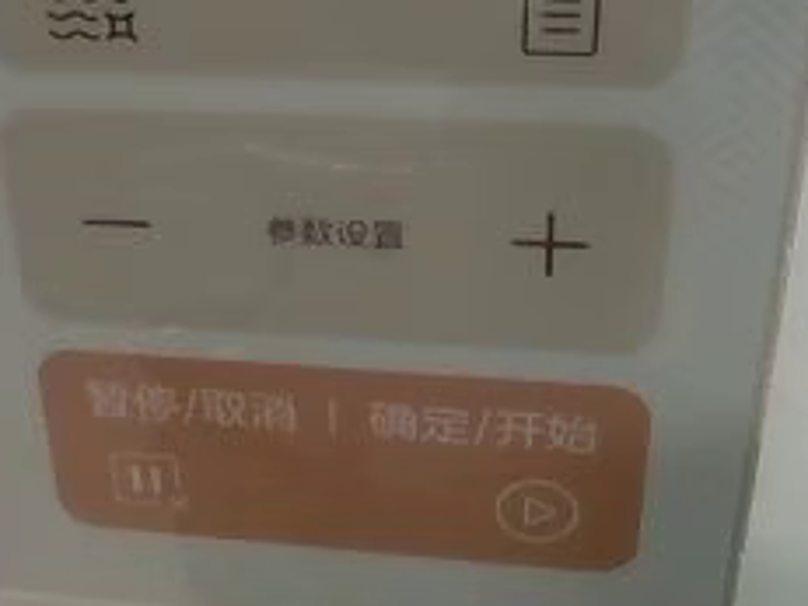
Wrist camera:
Query: So how long's the orange key, in centimetres? Number only.
Result: 5.9
Query: Using depth, how far is the orange key near (341, 467) from the button near (176, 474), in centimetres? Number only.
Result: 1.7
